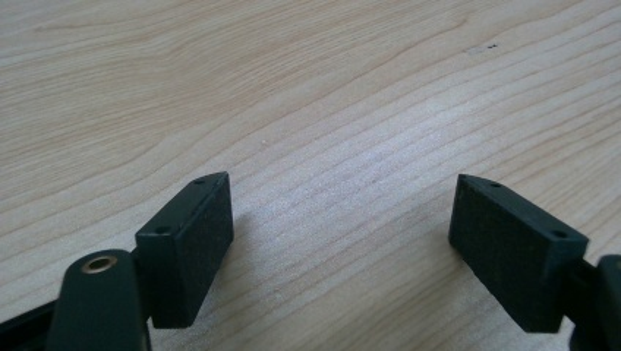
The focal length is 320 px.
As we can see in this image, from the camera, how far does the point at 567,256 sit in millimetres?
67

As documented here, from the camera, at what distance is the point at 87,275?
0.058 m

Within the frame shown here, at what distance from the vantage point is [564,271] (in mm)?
69

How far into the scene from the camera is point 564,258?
6.7 cm

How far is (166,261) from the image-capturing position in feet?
0.209

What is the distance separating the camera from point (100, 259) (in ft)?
0.204

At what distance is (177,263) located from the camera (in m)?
0.064

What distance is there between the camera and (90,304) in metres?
0.051

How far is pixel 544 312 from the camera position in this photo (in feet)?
0.228
